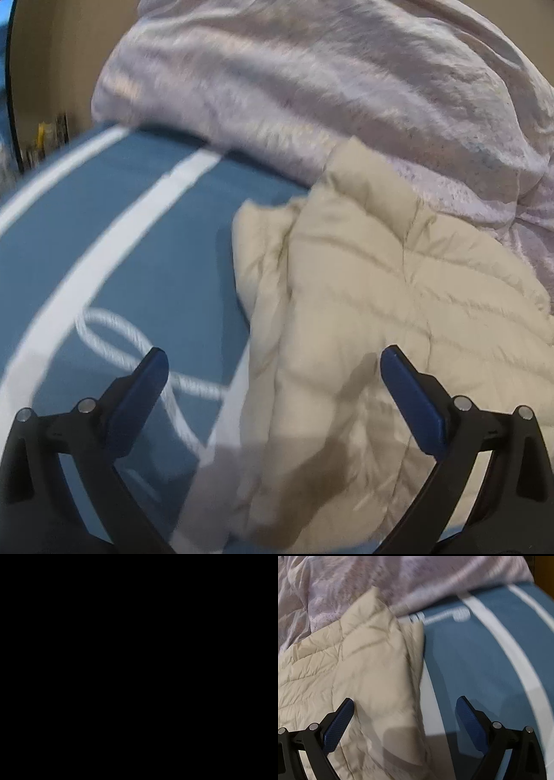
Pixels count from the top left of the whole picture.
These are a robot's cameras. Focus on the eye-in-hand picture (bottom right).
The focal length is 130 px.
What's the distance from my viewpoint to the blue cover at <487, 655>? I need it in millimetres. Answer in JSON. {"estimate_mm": 143}
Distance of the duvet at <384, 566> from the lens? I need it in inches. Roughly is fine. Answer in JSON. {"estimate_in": 6}
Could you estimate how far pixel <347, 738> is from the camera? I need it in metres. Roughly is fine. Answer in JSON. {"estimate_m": 0.10}
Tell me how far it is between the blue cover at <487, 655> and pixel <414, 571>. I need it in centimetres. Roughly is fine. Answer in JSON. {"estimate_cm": 16}
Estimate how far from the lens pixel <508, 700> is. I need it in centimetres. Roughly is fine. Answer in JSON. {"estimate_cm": 11}
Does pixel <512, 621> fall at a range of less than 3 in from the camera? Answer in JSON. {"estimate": false}
